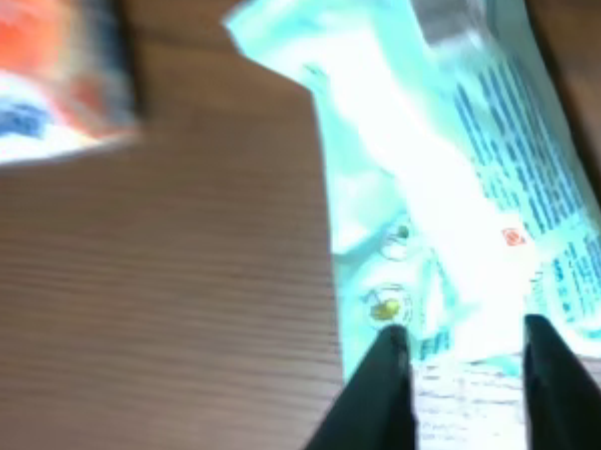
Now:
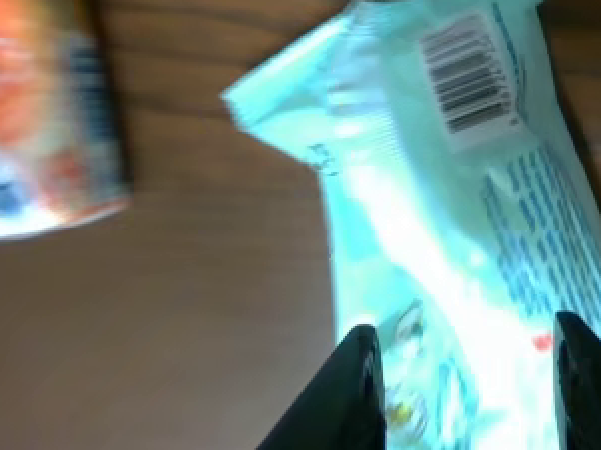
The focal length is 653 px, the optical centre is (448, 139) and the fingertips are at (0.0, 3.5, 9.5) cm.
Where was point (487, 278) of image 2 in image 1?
[463, 178]
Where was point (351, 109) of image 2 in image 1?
[339, 31]
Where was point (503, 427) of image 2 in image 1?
[479, 316]
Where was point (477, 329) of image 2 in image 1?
[458, 230]
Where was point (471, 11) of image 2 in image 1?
out of view
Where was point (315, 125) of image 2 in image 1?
[306, 47]
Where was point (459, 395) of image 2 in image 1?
[441, 288]
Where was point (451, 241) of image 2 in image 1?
[433, 149]
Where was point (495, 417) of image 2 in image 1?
[473, 308]
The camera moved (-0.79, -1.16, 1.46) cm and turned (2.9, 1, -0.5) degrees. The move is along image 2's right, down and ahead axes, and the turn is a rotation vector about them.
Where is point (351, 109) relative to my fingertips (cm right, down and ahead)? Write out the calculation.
In image 1: (339, 31)
Lens distortion: small
Without the rotation = (339, 31) rotated by (-2.9, -1, 0.5) degrees = (329, 63)
Parallax in y = 63 − 109 = -46 px
Pixels from centre = 63 − 139 = -76 px
Depth = (focal length × move down − pixels from centre × move ahead) / parallax = (653 × (-1.16) − (-76) × 1.46) / (-46) = (-757.48 − (-110.96)) / (-46) = -646.52 / (-46) = 14.1 cm
Right of the camera = (x − centre x) × depth / focal length = (351 − 448) × 14.1 / 653 = -2.1 cm
Down from the camera = (y − centre y) × depth / focal length = (109 − 139) × 14.1 / 653 = -0.6 cm
Offset = (right, down, depth) − fingertips = (-2.1, -0.6, 14.1) − (0.0, 3.5, 9.5) = (-2.1, -4.1, 4.6) cm
If I closed now, would that point be between the fingertips? no
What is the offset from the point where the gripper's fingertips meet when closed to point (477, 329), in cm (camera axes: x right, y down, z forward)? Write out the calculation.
In image 1: (458, 230)
Lens distortion: small
Without the rotation = (458, 230) rotated by (-2.9, -1, 0.5) degrees = (446, 264)
Parallax in y = 264 − 329 = -65 px
Pixels from centre = 264 − 139 = 125 px
Depth = (focal length × move down − pixels from centre × move ahead) / parallax = (653 × (-1.16) − 125 × 1.46) / (-65) = (-757.48 − 182.5) / (-65) = -939.98 / (-65) = 14.5 cm
Right of the camera = (x − centre x) × depth / focal length = (477 − 448) × 14.5 / 653 = 0.6 cm
Down from the camera = (y − centre y) × depth / focal length = (329 − 139) × 14.5 / 653 = 4.2 cm
Offset = (right, down, depth) − fingertips = (0.6, 4.2, 14.5) − (0.0, 3.5, 9.5) = (0.6, 0.7, 5.0) cm
If I closed now, would that point be between the fingertips? no
